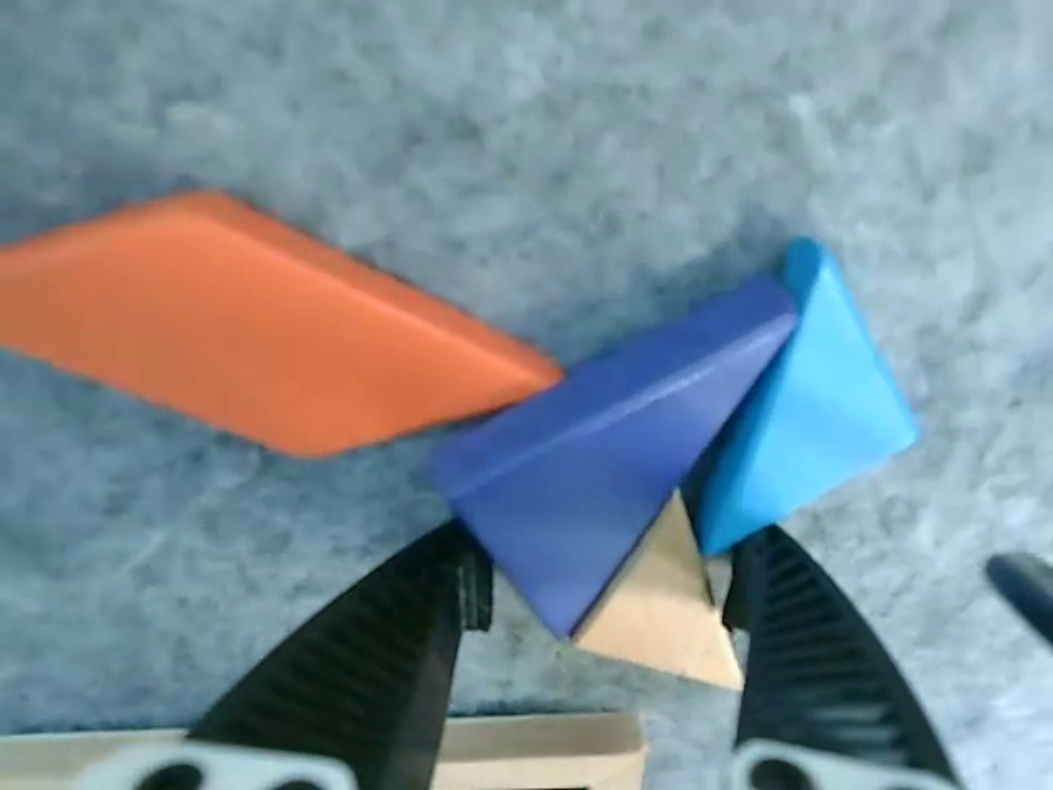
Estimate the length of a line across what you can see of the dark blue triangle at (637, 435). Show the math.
True size: about 4.9 cm
Endpoints: (488, 552), (794, 313)
Size in pixels = sqrt((794 - 488)^2 + (552 - 313)^2) = 388 px
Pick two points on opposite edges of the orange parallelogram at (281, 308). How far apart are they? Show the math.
True size: about 2.7 cm
Endpoints: (235, 432), (309, 237)
Size in pixels = sqrt((309 - 235)^2 + (432 - 237)^2) = 209 px
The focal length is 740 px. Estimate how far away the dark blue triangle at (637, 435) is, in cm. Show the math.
Distance from the camera = focal length * true size / size in pixels = 740 * 4.9 / 388 = 9.3 cm
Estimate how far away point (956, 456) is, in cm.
11.4
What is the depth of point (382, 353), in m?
0.090
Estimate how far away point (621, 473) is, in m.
0.096
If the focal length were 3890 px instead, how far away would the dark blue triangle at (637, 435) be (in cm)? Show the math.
Distance from the camera = focal length * true size / size in pixels = 3890 * 4.9 / 388 = 49.1 cm
